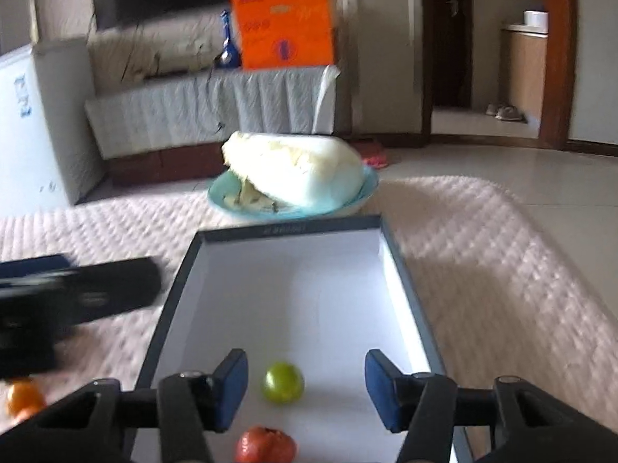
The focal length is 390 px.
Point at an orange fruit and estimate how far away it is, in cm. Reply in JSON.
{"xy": [26, 397], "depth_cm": 21.2}
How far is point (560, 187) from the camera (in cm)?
169.3
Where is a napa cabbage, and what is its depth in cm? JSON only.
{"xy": [295, 168], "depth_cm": 40.8}
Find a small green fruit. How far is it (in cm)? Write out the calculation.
Location: (283, 382)
Opposite edges: (277, 405), (291, 363)
Span in the image = sqrt((291 - 277)**2 + (405 - 363)**2) = 44 px
Physical span ~ 2.8 cm
Distance from the camera = focal length * physical span / span in the image = 390 * 2.8 / 44 = 24.8 cm
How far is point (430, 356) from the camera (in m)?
0.216
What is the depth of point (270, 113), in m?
1.643
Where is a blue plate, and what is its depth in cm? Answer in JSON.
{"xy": [216, 197], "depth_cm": 45.3}
